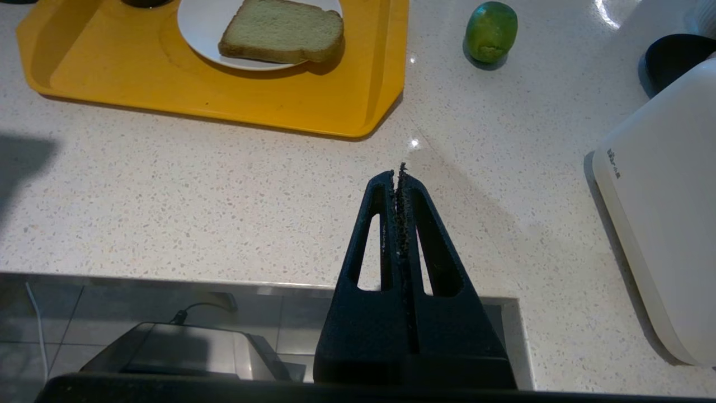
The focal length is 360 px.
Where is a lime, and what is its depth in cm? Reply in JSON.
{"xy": [490, 31], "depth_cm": 43.7}
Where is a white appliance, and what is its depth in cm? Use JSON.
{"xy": [665, 207], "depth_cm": 30.9}
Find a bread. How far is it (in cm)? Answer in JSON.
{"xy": [281, 30], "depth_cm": 42.4}
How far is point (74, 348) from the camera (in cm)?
101.7
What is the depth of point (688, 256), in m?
0.289
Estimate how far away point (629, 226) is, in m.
0.346
